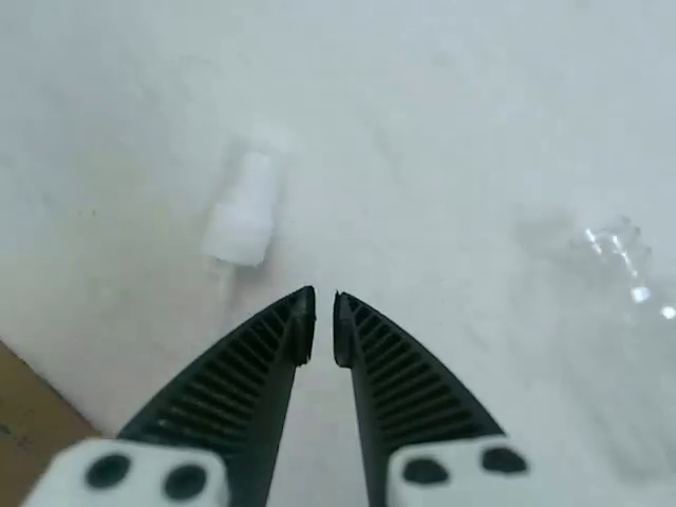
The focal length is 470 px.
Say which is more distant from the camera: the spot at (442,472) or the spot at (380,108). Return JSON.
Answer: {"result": "spot at (380,108)"}
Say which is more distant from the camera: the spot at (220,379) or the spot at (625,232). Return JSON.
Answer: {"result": "spot at (625,232)"}
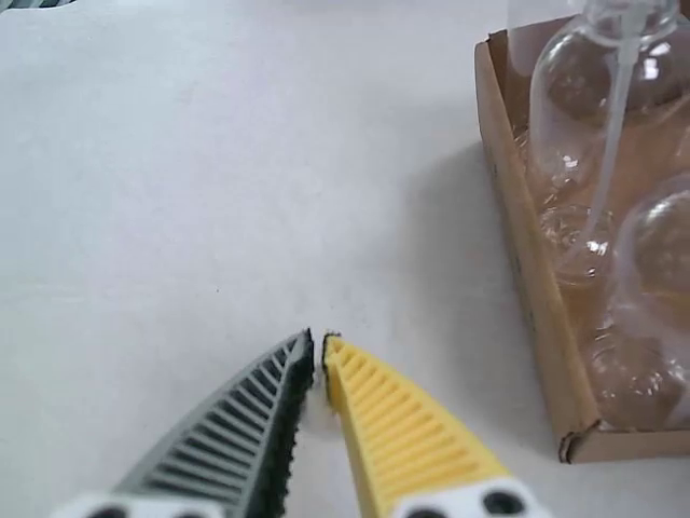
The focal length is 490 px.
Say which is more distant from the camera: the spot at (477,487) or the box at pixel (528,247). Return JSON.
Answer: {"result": "box at pixel (528,247)"}
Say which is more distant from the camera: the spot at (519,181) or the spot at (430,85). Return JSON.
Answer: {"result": "spot at (430,85)"}
